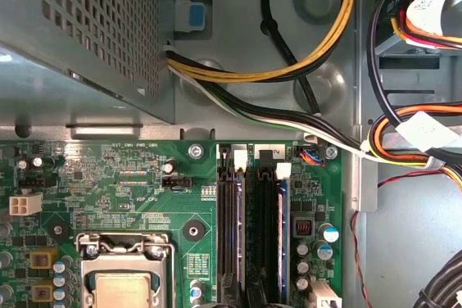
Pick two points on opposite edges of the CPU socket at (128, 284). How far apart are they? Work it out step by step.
Physical span ≈ 5.1 cm
Opposite edges: (80, 288), (175, 282)
Span in the image = √((175 - 80)² + (288 - 282)²) = 95 px
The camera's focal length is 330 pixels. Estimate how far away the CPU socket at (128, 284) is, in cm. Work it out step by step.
Depth = focal length · physical span / span in the image = 330 · 5.1 / 95 = 17.7 cm
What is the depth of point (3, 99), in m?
0.094
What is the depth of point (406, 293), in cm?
19.2
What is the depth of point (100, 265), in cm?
17.3
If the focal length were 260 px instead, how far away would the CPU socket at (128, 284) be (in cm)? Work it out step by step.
Depth = focal length · physical span / span in the image = 260 · 5.1 / 95 = 14.0 cm
